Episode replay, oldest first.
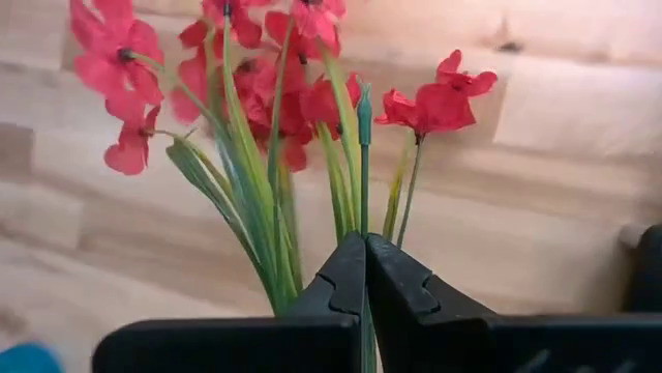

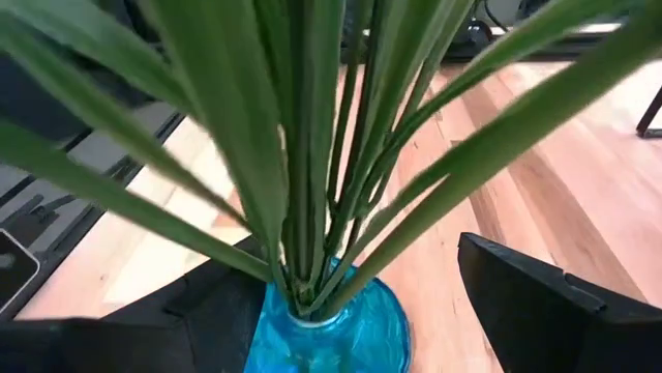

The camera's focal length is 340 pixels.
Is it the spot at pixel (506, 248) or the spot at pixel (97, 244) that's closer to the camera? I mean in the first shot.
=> The nearer one is the spot at pixel (506, 248).
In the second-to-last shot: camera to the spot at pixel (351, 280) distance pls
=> Close to 72 mm.
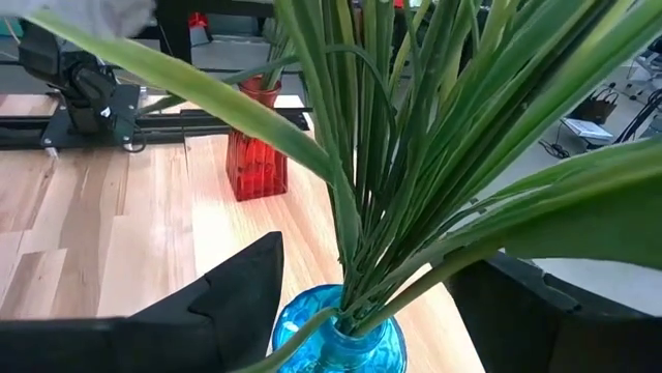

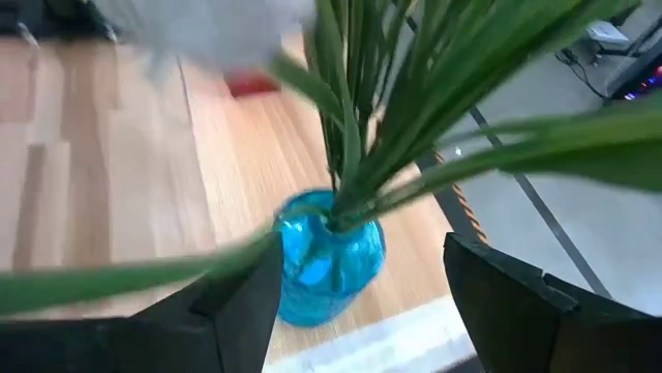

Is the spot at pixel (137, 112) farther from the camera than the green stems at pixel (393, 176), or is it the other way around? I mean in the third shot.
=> The spot at pixel (137, 112), by depth.
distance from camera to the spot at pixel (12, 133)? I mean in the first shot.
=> Close to 245 mm.
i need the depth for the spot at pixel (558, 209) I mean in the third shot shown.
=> Roughly 68 mm from the viewpoint.
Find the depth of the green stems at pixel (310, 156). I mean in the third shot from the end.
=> 65 mm from the camera.
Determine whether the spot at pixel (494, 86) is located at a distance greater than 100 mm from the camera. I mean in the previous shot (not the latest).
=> No.
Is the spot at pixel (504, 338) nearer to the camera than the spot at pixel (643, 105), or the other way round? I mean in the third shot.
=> The spot at pixel (504, 338).
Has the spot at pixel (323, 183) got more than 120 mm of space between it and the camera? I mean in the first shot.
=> Yes.
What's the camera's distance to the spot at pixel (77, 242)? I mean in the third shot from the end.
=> Roughly 263 mm.
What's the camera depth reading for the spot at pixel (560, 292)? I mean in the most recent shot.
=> Roughly 65 mm from the viewpoint.
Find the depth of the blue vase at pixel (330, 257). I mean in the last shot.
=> About 173 mm from the camera.
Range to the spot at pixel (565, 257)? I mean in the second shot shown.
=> Roughly 235 mm from the viewpoint.
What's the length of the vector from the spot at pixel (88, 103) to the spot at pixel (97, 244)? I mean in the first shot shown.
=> It's about 98 mm.
